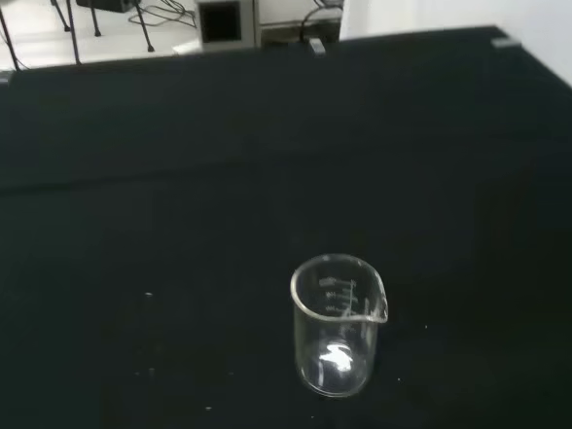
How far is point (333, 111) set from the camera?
0.834 metres

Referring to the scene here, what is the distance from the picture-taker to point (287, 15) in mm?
2756

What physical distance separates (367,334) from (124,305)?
0.773 feet

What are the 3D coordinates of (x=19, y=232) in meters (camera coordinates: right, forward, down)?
(-0.281, 0.635, 0.020)

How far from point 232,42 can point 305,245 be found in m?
1.835

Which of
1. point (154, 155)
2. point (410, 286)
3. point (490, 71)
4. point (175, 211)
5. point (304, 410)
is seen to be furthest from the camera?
point (490, 71)

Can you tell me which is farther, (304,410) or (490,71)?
(490,71)

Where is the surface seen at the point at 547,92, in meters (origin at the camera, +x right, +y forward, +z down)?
(0.380, 0.870, -0.177)

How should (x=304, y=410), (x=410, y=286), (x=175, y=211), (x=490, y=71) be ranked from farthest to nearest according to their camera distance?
(x=490, y=71)
(x=175, y=211)
(x=410, y=286)
(x=304, y=410)

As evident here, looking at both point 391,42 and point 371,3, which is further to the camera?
point 371,3

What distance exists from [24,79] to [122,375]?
1.972ft

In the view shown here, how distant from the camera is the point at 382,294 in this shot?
17.41 inches

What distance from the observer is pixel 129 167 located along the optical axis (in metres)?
0.729

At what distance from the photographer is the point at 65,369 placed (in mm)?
499

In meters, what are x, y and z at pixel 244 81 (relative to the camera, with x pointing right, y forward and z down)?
(-0.063, 0.907, -0.204)

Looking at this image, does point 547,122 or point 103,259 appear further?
point 547,122

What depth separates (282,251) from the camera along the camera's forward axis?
608mm

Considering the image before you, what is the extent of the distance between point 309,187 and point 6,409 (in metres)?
0.381

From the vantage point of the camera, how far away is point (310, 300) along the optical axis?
1.602 ft

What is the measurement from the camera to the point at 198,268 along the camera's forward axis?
59.1 cm

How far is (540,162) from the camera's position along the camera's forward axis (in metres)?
0.729

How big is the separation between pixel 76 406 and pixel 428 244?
1.193 feet

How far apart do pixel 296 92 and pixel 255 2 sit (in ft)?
4.900
